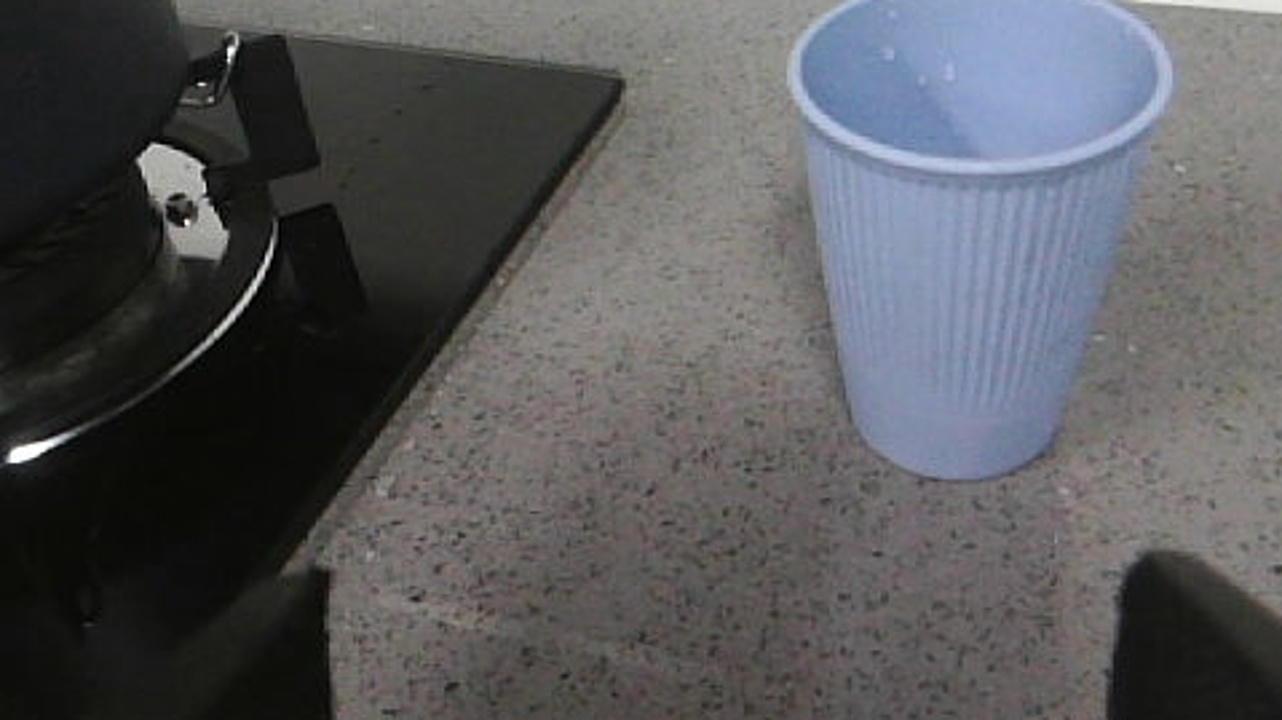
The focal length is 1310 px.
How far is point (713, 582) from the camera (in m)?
0.313
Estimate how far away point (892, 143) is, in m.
0.327
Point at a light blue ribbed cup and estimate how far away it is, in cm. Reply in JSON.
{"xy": [980, 113], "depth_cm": 32.6}
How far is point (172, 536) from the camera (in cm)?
32.8
